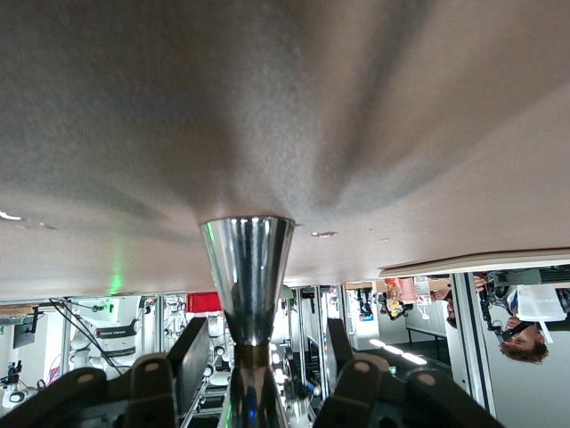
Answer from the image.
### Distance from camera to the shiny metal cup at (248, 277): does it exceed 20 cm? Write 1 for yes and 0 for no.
0

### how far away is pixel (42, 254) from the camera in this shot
The depth is 19.6 cm.

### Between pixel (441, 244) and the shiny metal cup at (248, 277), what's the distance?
19.8 cm or so.

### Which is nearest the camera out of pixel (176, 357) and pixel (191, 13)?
Closer: pixel (191, 13)

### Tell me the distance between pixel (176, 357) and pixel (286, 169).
approx 8.2 cm

